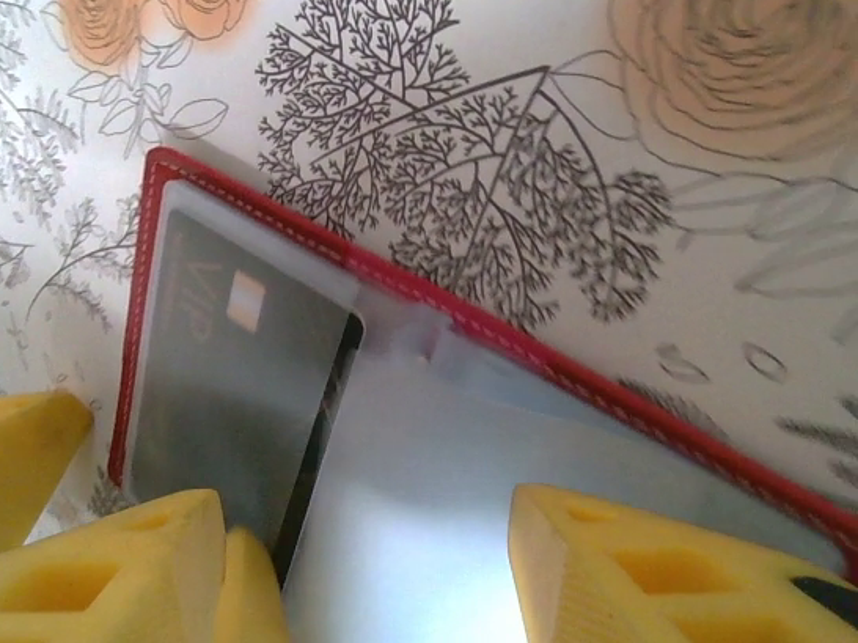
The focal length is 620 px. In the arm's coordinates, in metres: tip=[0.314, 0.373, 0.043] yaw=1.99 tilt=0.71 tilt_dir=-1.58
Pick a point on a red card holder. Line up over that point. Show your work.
Red card holder: at (168, 164)
Spot straight below the gripper: (444, 458)
Error right in the picture ~ -0.077 m
Error up in the picture ~ 0.055 m
Picture right, in the arm's axes = (cos(yaw), sin(yaw)) = (cos(1.99), sin(1.99)) = (-0.407, 0.913)
Picture up, in the arm's axes = (-sin(yaw), cos(yaw)) = (-0.913, -0.407)
Move = error right * picture right + error up * picture up = -0.077 * (-0.407, 0.913) + 0.055 * (-0.913, -0.407) = (-0.019, -0.093) m
Target = tip + move = (0.314, 0.373) + (-0.019, -0.093) = (0.295, 0.280) m
Length of the move = sqrt((-0.019)**2 + (-0.093)**2) = 0.095 m
Lined up already (within 0.02 m)? 0.095 >= 0.02, so no
